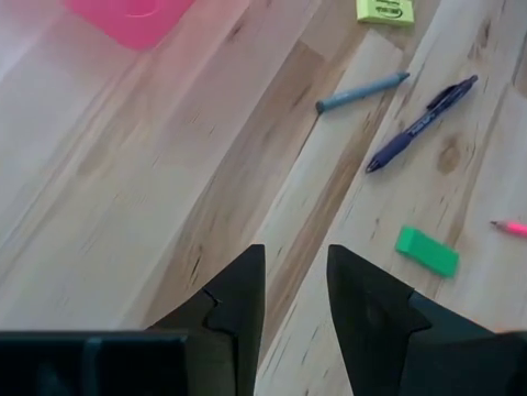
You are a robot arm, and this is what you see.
<question>I need to center on the grey crayon. Shift left or right?</question>
<answer>Right</answer>
<question>Is the gripper currently to the right of the purple pen, so that it must move left? Answer yes or no.</question>
<answer>No</answer>
<question>In the robot's wrist image, does the tool tip move up or down to aim at the grey crayon?</question>
<answer>Up</answer>
<question>How far to the left or right of where the gripper is pointing is the green eraser?</question>
<answer>Right by 10.9 cm</answer>
<question>In the direction the gripper is pointing, how far off is the purple pen?</question>
<answer>18.5 cm</answer>
<question>How far must the end effector move forward until its tips are level with the green eraser?</question>
<answer>14.0 cm</answer>
